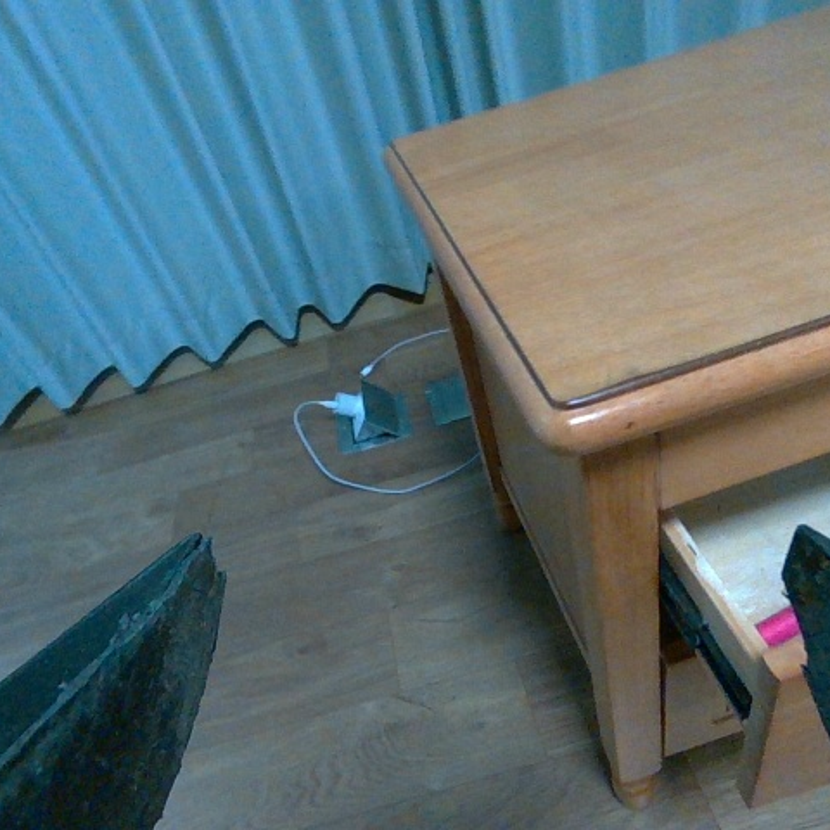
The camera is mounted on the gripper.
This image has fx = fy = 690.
vertical distance from gripper axis to the pink marker at [798, 612] (end-effector frame)? Measure in centimeters.
Answer: Down 0.5 centimetres
Is the gripper to the left of the pink marker at [798, 612] in the image?
[A] No
[B] Yes
Answer: [B]
